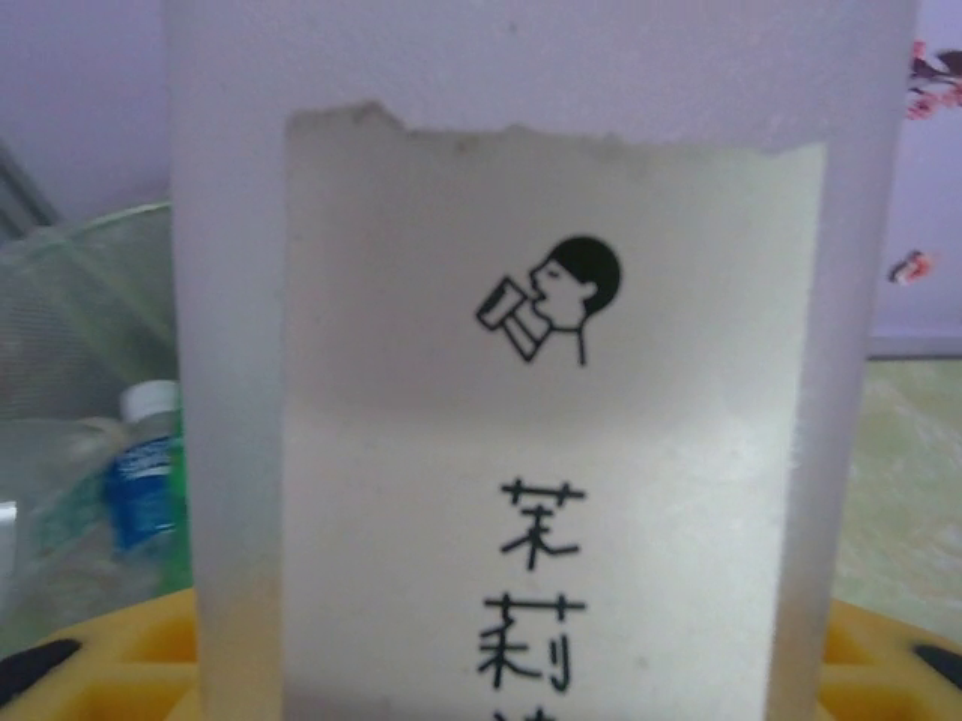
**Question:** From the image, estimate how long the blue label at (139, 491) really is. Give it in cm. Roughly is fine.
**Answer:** Approx. 5cm.

